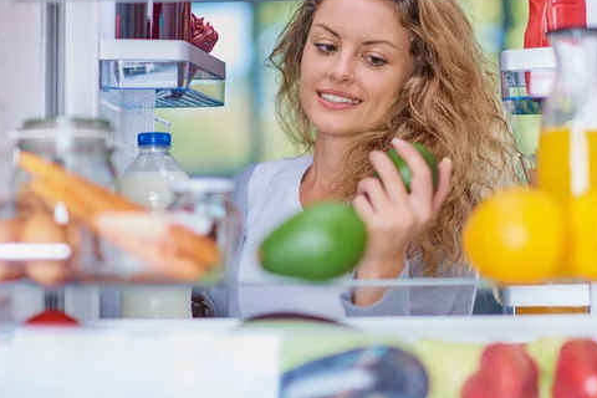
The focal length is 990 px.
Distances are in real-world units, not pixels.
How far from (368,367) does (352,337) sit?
3 centimetres

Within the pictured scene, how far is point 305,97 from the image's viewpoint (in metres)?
2.08

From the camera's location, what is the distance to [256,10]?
3.74 m

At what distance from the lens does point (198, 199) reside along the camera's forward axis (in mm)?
999

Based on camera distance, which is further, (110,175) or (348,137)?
(348,137)

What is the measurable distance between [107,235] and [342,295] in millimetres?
611

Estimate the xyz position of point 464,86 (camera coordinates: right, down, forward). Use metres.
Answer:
(0.34, -0.23, 2.03)

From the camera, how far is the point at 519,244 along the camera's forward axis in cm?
95

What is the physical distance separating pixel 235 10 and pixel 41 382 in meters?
2.86

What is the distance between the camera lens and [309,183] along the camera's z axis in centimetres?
219

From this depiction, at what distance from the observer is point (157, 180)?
4.31ft

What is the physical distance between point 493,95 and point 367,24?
39 centimetres

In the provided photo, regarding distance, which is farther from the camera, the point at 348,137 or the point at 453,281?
the point at 348,137

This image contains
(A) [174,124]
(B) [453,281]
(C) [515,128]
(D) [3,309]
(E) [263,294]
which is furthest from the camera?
(A) [174,124]

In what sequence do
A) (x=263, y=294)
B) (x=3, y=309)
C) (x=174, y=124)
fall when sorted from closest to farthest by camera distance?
(x=3, y=309) < (x=263, y=294) < (x=174, y=124)

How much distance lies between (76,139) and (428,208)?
1.40 ft

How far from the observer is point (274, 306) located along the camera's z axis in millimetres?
1903

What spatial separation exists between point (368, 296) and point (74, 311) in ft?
1.67

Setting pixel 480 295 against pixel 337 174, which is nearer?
pixel 337 174

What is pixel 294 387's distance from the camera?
100cm

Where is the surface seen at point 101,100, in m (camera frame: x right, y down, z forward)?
(-0.36, -0.18, 1.78)

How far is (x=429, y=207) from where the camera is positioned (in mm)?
1195

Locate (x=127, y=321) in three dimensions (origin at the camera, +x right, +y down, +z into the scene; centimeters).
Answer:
(-27, 19, 155)
